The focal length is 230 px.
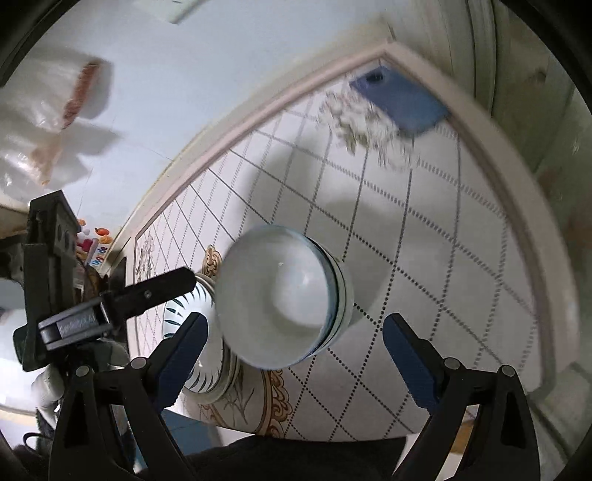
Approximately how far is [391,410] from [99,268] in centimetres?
122.6

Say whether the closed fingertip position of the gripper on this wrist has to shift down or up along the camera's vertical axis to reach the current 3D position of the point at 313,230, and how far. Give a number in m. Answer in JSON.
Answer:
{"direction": "up", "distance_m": 0.061}

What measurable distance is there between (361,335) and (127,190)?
25.04 inches

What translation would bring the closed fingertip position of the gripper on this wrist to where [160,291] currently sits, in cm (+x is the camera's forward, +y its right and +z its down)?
(-0.9, -8.2, -1.3)

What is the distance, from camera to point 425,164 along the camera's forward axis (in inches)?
8.08

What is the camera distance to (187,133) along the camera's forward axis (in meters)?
0.398

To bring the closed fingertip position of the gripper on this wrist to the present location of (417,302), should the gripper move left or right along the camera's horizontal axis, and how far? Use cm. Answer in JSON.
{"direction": "right", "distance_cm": 11.6}

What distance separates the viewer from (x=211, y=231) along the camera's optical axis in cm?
37.7

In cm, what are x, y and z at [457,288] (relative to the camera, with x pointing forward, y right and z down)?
(17.0, 15.1, 3.4)

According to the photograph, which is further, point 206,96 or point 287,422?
point 206,96

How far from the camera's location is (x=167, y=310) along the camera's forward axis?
1.127 feet

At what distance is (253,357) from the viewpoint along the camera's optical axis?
0.167m

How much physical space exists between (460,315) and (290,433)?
0.796 ft

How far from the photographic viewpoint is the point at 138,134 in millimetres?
349

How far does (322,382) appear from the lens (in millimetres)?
223

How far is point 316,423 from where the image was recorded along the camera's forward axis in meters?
0.212

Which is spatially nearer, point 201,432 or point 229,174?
point 229,174

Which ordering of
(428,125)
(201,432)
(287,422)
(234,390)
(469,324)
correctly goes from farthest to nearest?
(201,432) > (234,390) > (287,422) > (428,125) > (469,324)

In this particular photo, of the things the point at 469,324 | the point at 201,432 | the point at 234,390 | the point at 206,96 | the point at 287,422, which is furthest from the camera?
the point at 201,432

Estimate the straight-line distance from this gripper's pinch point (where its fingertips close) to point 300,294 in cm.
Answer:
8.5

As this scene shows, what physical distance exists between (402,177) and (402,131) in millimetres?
65

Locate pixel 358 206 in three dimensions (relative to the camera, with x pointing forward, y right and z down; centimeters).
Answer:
(24.2, 7.1, -4.9)

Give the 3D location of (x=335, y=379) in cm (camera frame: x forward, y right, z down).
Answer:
(21.6, 4.4, 13.8)

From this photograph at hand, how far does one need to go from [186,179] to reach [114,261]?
0.647 meters

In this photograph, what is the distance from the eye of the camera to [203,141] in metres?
0.420

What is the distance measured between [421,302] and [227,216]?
304mm

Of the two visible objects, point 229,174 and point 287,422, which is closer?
point 287,422
